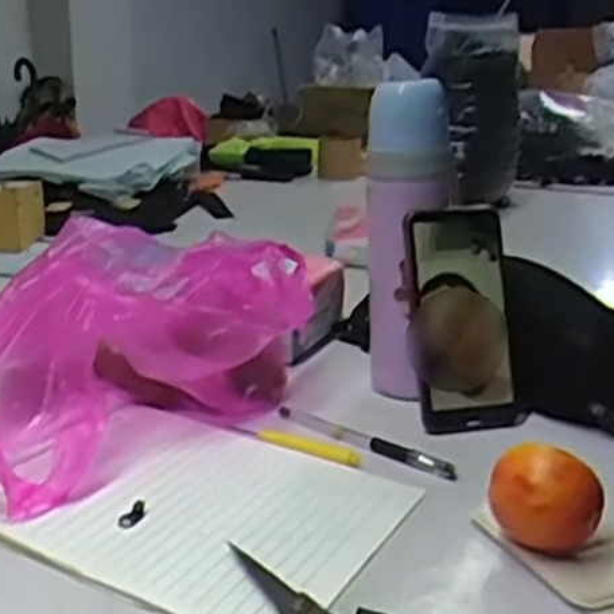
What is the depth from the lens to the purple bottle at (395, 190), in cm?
67.9
